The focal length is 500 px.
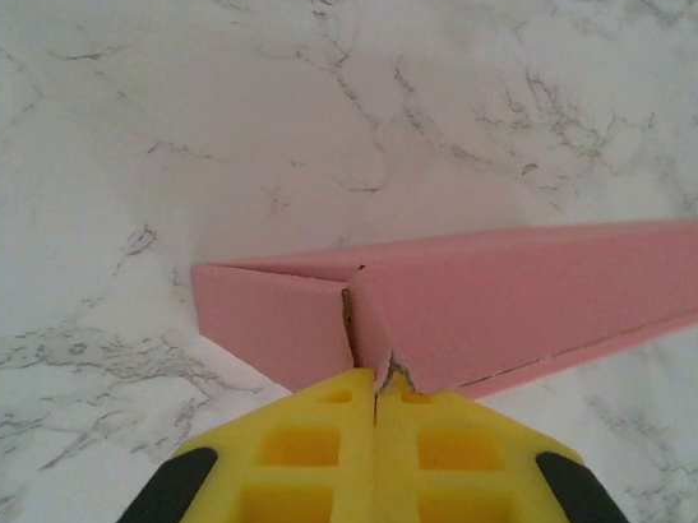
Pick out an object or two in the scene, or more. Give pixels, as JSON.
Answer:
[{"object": "box", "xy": [539, 295]}]

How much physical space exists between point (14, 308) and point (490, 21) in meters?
0.281

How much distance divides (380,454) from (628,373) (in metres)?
0.355

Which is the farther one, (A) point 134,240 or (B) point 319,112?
(B) point 319,112

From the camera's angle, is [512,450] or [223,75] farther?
[223,75]

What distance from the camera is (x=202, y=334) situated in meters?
0.206

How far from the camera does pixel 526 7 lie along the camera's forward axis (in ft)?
1.005

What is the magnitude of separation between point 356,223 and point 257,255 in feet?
0.172

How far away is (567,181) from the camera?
32.2 centimetres

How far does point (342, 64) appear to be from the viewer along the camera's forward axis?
0.788ft

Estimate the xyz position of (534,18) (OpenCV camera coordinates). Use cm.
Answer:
(11.9, -15.7, 31.0)

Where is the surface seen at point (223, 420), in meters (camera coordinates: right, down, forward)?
(-0.051, 0.065, 0.211)

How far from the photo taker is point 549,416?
0.310m

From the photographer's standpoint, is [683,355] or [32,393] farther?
[683,355]

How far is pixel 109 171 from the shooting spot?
190mm

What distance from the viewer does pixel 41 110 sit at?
0.589 ft

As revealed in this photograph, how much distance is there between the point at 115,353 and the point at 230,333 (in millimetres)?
50

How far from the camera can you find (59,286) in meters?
0.182
